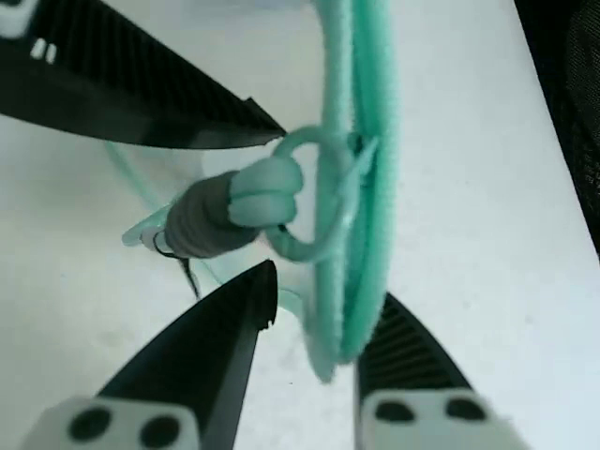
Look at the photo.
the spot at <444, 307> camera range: 32 centimetres
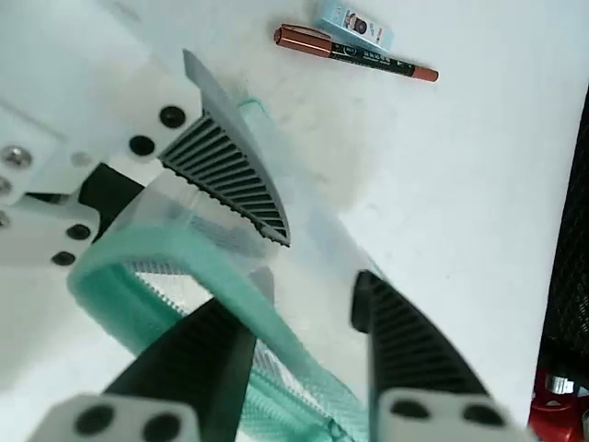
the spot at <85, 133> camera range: 9 centimetres
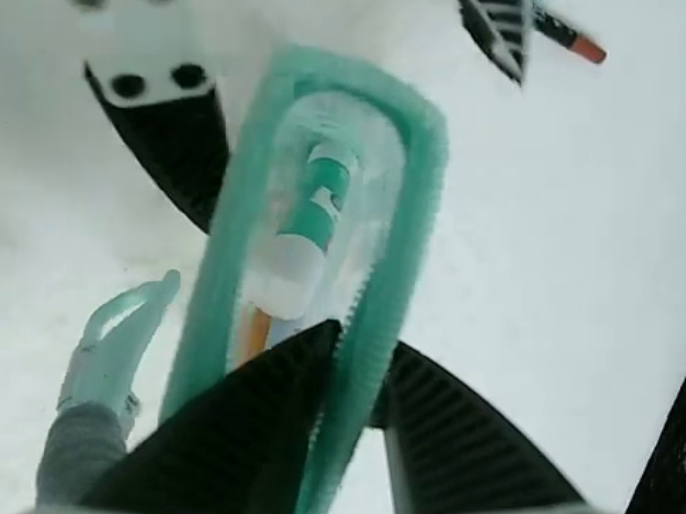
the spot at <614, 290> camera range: 42 centimetres
